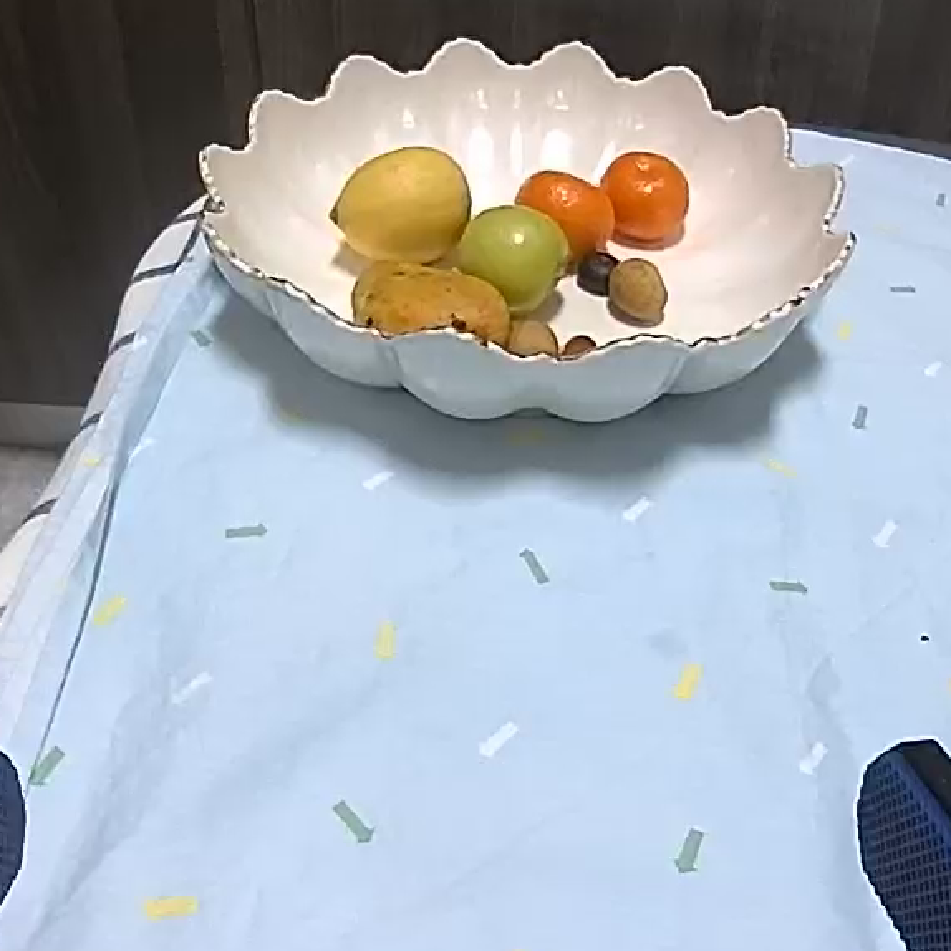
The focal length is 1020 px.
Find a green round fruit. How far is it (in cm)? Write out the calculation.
Location: (512, 247)
Edges: (473, 217), (554, 285)
Size in pixels = sqrt((554 - 473)^2 + (285 - 217)^2) = 106 px
Actual size ≈ 4.5 cm
Distance from the camera = focal length * actual size / size in pixels = 1020 * 4.5 / 106 = 43.3 cm
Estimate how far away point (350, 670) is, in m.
0.313
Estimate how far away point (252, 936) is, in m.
0.247
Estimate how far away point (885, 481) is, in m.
0.375
